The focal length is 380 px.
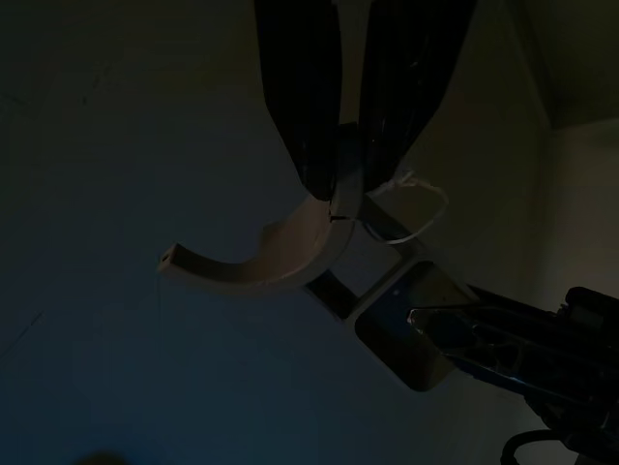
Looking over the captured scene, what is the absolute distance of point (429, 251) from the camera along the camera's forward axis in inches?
5.23

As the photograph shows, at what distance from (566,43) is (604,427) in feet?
3.096

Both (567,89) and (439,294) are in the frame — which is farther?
(567,89)

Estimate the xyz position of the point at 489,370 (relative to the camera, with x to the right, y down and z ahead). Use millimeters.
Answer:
(64, 47, 135)

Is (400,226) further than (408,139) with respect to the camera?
Yes

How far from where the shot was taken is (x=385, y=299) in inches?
5.53

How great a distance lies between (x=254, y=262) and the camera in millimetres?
123

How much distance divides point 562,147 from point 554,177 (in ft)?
0.264

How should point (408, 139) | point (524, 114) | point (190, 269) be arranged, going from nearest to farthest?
point (408, 139), point (190, 269), point (524, 114)

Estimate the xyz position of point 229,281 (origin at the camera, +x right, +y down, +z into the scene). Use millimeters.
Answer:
(-24, 13, 115)

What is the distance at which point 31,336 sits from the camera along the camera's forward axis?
0.194 m

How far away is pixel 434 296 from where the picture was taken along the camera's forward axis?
0.451 feet

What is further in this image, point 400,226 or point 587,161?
point 587,161

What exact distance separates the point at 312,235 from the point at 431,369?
7.5 cm

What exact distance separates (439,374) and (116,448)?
193 mm

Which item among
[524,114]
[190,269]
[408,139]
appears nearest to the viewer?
[408,139]

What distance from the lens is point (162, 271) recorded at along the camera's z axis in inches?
4.45

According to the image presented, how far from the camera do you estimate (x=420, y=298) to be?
0.454 ft

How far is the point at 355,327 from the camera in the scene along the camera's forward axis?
14.1 cm

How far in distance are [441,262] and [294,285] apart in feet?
0.177

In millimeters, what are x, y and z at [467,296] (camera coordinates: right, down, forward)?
(57, 21, 137)

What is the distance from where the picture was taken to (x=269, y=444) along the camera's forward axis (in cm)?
29.5

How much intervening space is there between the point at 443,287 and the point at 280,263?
6.1cm
